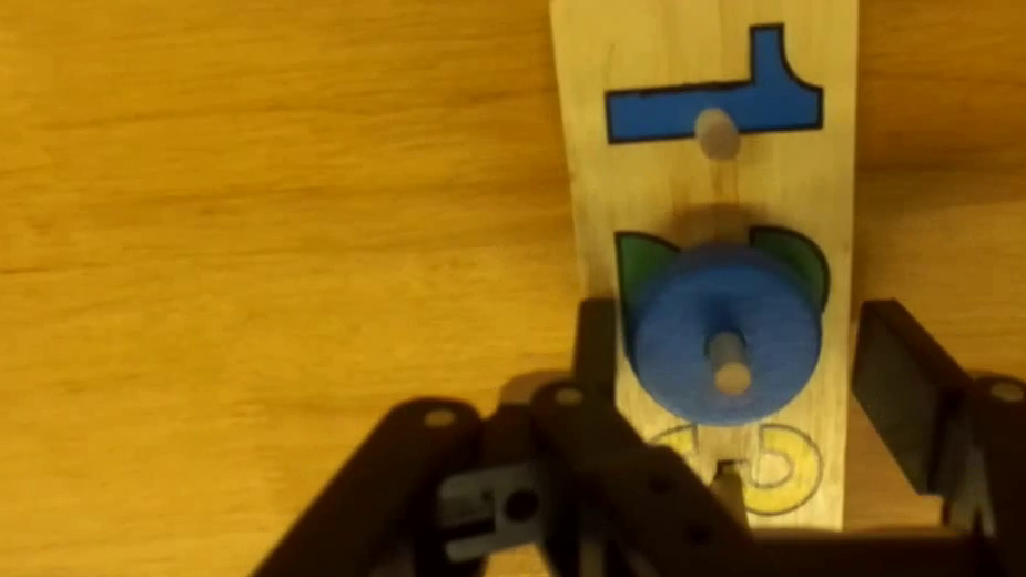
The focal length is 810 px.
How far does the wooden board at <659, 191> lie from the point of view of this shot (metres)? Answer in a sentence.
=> The camera sees the wooden board at <659, 191> at a depth of 0.16 metres.
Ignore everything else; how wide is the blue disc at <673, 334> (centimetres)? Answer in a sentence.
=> The real-world width of the blue disc at <673, 334> is close to 4 centimetres.
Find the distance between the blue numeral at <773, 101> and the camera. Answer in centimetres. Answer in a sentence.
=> The distance from the camera to the blue numeral at <773, 101> is 15 centimetres.
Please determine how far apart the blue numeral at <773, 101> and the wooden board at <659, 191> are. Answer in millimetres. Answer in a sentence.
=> The distance of the blue numeral at <773, 101> from the wooden board at <659, 191> is about 27 millimetres.
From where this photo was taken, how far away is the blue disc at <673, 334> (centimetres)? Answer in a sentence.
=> The camera sees the blue disc at <673, 334> at a depth of 15 centimetres.
